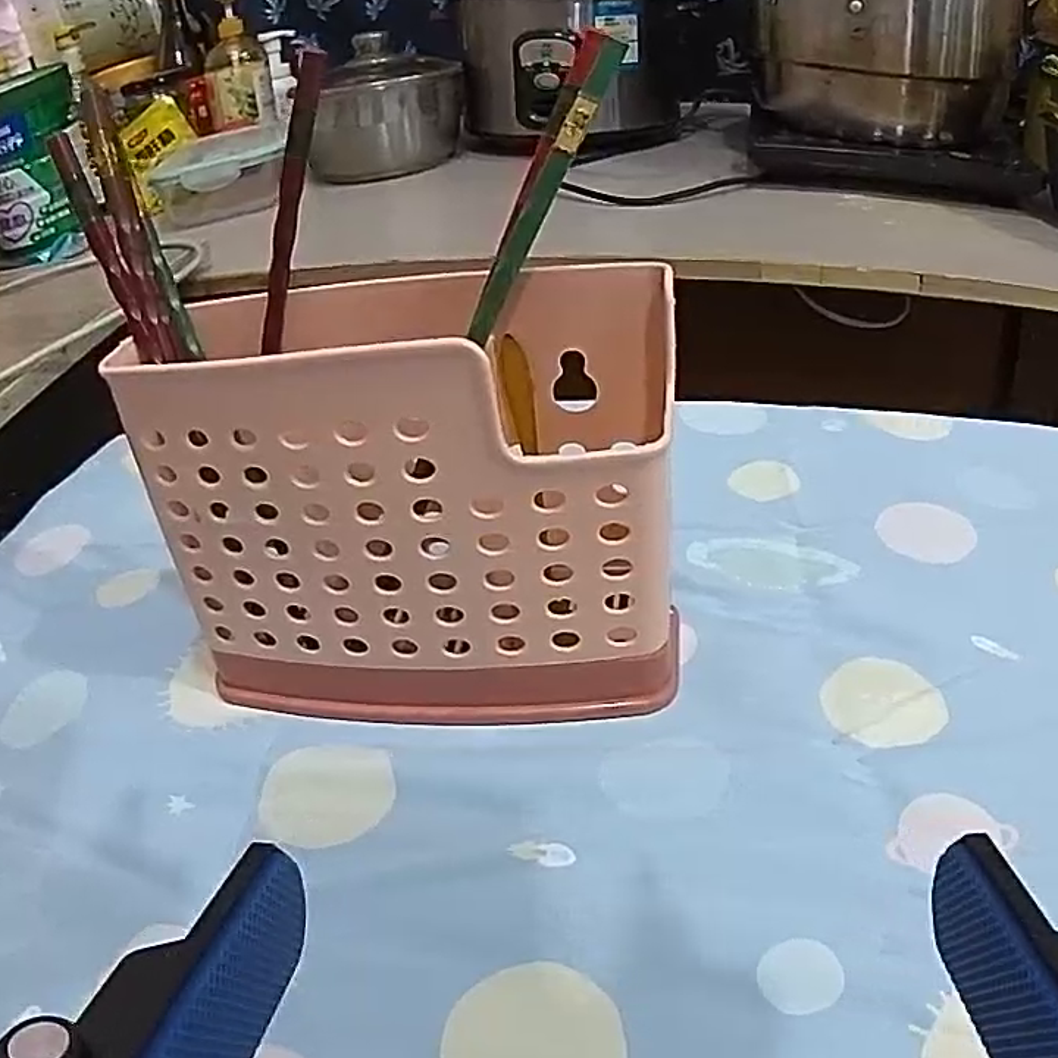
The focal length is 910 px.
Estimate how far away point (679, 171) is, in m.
0.81
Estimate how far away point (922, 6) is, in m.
0.63
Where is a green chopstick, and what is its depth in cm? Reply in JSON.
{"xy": [601, 56], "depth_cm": 23.2}
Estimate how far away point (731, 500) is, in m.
0.43
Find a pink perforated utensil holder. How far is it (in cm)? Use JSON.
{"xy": [373, 560], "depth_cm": 29.1}
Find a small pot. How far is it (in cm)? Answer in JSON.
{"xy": [390, 109], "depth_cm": 79.8}
